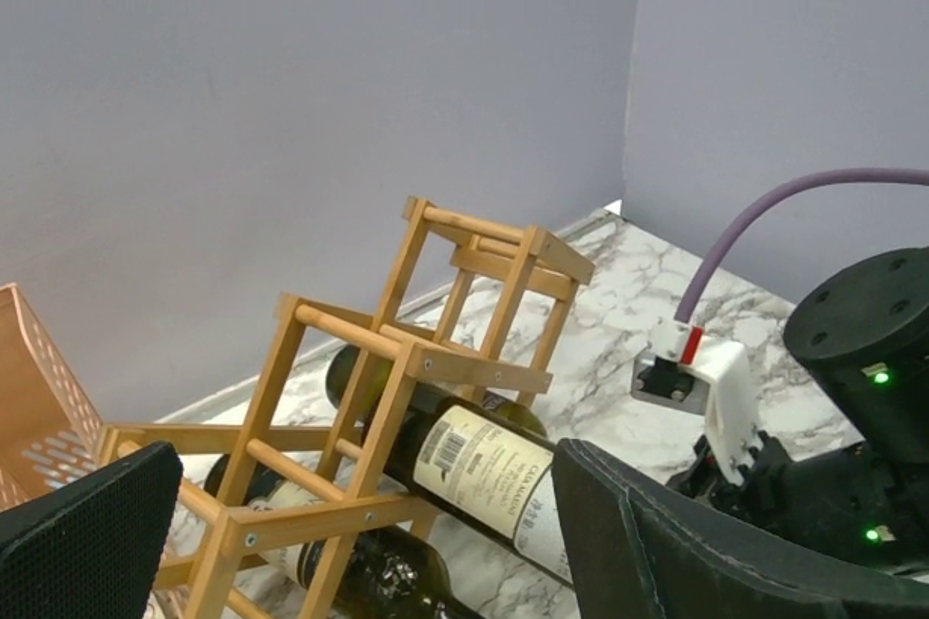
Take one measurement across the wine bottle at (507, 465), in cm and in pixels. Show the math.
Physical span ≈ 6.9 cm
Opposite edges: (471, 526), (528, 431)
Apparent span = √((528 - 471)² + (526 - 431)²) = 111 px
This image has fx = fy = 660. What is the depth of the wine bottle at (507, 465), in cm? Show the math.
Distance from the camera = focal length × physical span / apparent span = 660 × 6.9 / 111 = 41.0 cm
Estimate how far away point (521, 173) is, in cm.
84.0
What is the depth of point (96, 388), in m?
0.69
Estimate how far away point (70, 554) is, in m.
0.10
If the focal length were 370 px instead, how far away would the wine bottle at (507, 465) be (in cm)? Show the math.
Distance from the camera = focal length × physical span / apparent span = 370 × 6.9 / 111 = 23.0 cm
